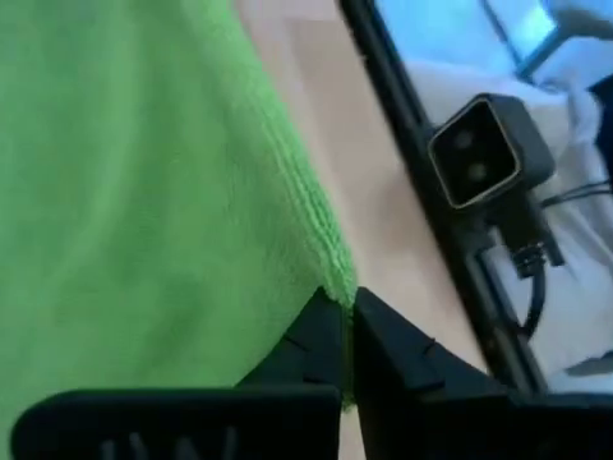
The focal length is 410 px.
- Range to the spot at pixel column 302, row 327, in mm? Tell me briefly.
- Depth: 78 mm.
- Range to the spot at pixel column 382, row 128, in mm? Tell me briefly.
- Depth: 237 mm.
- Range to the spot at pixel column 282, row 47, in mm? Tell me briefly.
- Depth: 234 mm.
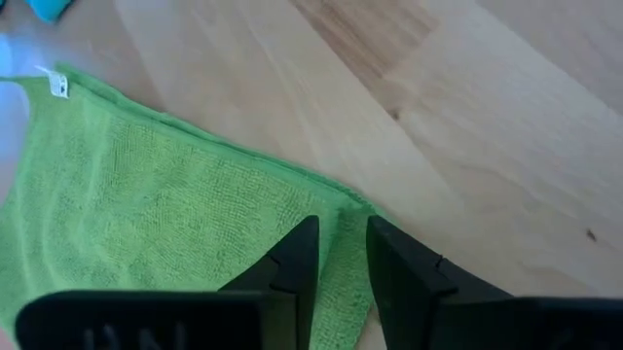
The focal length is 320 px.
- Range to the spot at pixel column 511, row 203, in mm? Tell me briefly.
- Depth: 99 mm.
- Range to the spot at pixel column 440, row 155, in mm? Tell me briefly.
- Depth: 110 mm.
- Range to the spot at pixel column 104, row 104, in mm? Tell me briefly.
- Depth: 209 mm.
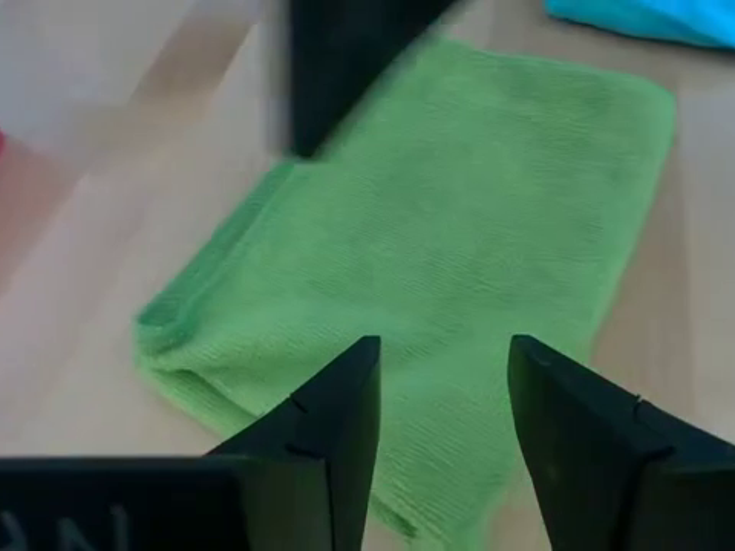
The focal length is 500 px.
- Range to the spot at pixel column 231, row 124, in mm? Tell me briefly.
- Depth: 262 mm.
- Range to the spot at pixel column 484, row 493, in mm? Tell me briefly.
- Depth: 151 mm.
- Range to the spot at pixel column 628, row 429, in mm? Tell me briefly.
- Depth: 63 mm.
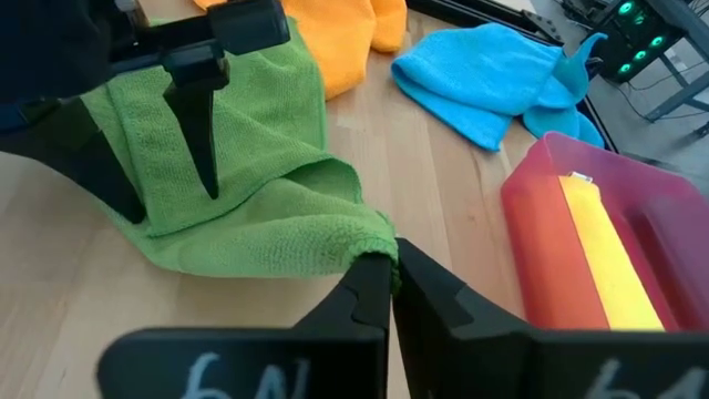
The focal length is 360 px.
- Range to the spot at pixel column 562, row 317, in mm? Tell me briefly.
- Depth: 240 mm.
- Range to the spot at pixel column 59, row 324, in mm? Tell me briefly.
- Depth: 169 mm.
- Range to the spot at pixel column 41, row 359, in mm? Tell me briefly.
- Depth: 160 mm.
